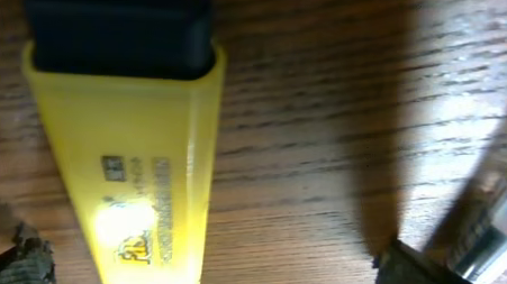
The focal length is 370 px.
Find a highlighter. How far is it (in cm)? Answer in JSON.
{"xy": [123, 58], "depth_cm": 4.7}
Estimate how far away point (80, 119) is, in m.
0.052
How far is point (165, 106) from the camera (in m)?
0.050
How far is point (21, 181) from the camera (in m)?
0.081
